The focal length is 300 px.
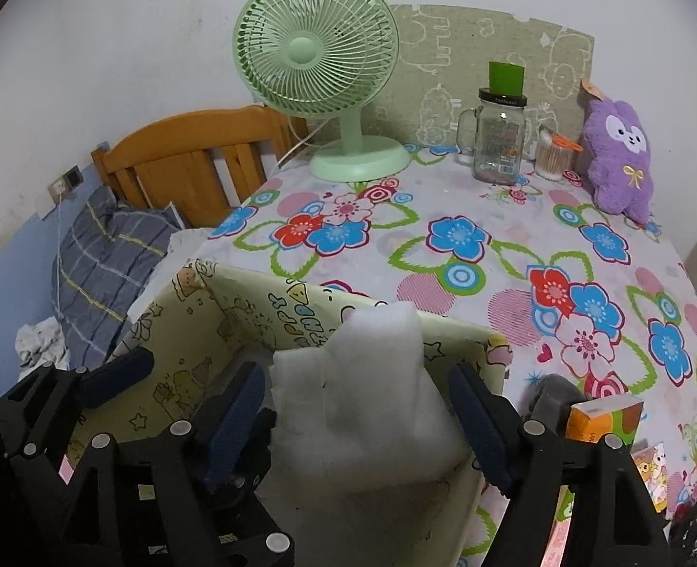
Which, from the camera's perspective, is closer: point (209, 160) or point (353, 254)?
point (353, 254)

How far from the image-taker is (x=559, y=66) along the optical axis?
319mm

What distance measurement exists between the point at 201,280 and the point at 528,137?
56.9 cm

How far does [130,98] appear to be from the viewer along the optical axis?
2.013 ft

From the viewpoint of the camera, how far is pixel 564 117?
0.379 metres

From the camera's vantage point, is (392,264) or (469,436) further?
(392,264)

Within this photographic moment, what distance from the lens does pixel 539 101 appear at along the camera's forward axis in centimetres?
38.4

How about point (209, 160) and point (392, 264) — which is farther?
point (209, 160)

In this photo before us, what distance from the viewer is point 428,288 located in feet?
0.899

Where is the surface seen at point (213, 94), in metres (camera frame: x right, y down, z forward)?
(-0.325, -0.452, 0.565)

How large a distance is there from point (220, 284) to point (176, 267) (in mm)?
389

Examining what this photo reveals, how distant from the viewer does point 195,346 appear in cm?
19.1

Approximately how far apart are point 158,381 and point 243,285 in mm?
89

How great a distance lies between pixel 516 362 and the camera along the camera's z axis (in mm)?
207

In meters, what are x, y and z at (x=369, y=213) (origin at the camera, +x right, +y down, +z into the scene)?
(0.027, -0.089, 0.374)

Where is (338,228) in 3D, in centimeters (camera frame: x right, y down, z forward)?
(-1.2, -6.6, 35.9)

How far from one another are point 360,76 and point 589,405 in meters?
0.389

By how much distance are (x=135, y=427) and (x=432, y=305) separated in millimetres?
254

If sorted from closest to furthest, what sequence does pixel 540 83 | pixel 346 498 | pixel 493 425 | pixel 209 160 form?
pixel 493 425 → pixel 346 498 → pixel 540 83 → pixel 209 160

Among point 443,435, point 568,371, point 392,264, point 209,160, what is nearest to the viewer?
point 443,435

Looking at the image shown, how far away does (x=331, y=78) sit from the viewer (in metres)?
0.302

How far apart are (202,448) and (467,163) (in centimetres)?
52.5

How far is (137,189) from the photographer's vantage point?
34.68 inches
